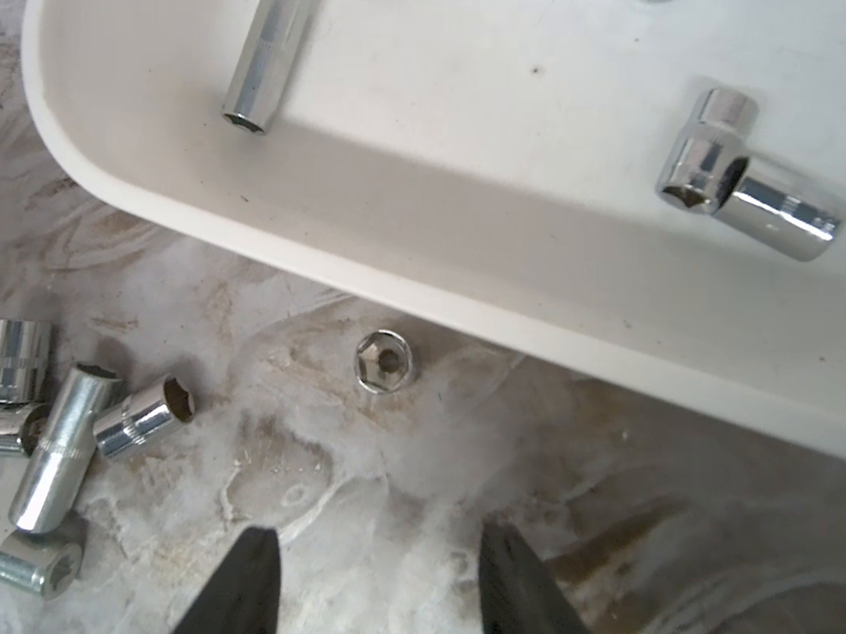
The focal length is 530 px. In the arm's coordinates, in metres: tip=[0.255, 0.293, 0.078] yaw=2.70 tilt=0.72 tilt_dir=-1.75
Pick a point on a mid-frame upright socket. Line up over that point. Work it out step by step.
Mid-frame upright socket: pixel (383, 363)
Spot straight below the gripper: (432, 488)
Gap right in the image: about -0.015 m
Gap up in the image: about 0.034 m
Image right, in the arm's axes = (cos(yaw), sin(yaw)) = (cos(2.70), sin(2.70)) = (-0.904, 0.427)
Image up, in the arm's axes = (-sin(yaw), cos(yaw)) = (-0.427, -0.904)
Move = gap right * image right + gap up * image up = -0.015 * (-0.904, 0.427) + 0.034 * (-0.427, -0.904) = (-0.001, -0.037) m
New position = tip + move = (0.255, 0.293) + (-0.001, -0.037) = (0.254, 0.256) m
Distance to move = sqrt((-0.001)^2 + (-0.037)^2) = 0.037 m
Already lined up (within 0.02 m)? 0.037 >= 0.02, so no
